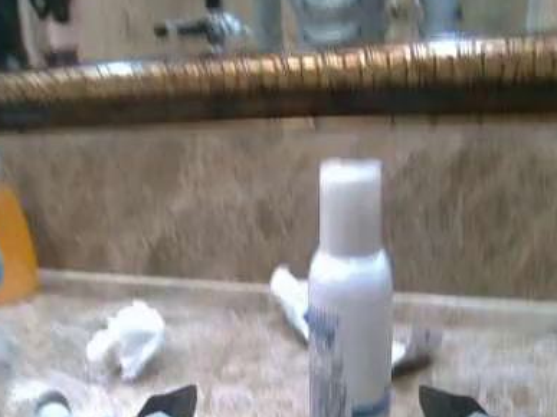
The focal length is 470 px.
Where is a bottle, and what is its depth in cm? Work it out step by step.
Position in the image: (349, 317)
Edges: (310, 304), (390, 304)
Size in the image = 390 - 310 = 80 px
True size ~ 3.5 cm
Distance = focal length * true size / size in the image = 470 * 3.5 / 80 = 20.6 cm
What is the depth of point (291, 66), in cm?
43.4
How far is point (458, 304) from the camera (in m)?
0.445
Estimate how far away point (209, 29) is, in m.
1.072
